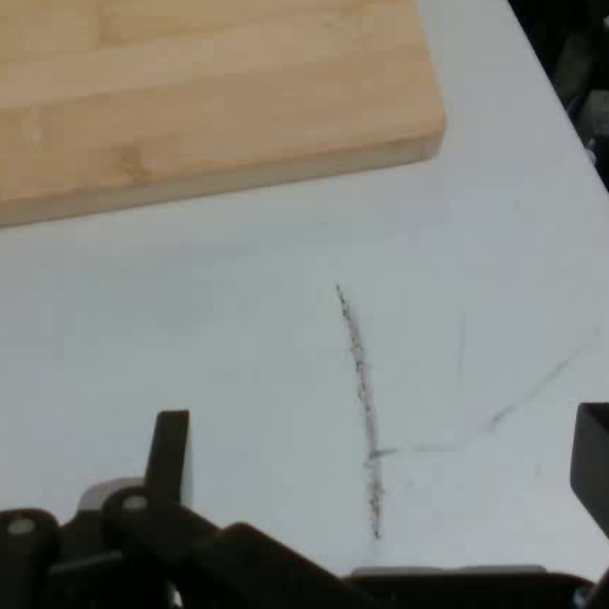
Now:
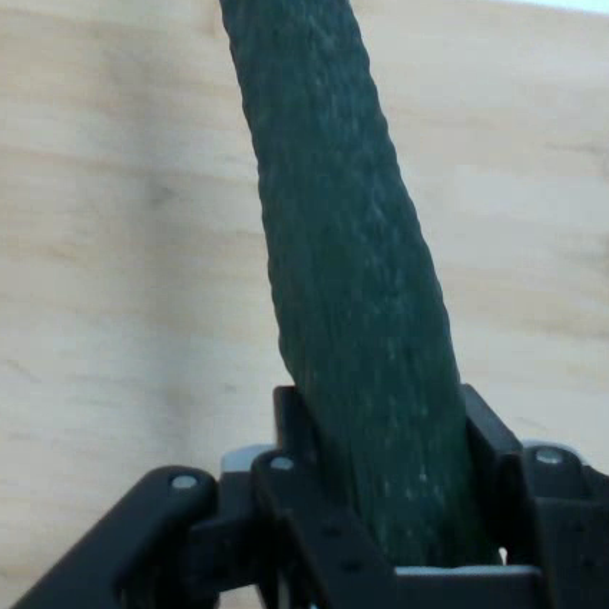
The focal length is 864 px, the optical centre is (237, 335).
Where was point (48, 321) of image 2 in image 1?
out of view
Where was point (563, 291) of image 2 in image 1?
out of view
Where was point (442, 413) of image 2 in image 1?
out of view
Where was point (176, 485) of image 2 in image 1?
on the gripper
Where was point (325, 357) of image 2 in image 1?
out of view
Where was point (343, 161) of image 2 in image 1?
out of view
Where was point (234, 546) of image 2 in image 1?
moved
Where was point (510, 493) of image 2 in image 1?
out of view
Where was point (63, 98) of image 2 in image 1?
out of view
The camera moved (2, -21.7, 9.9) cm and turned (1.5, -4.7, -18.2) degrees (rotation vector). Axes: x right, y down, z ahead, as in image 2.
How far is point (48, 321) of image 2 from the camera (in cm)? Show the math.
Match in image 1: out of view, so can't triangulate
Depth by eye ≈ 33.4 cm
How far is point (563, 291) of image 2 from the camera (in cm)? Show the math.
Match in image 1: out of view, so can't triangulate
Depth by eye ≈ 34.6 cm
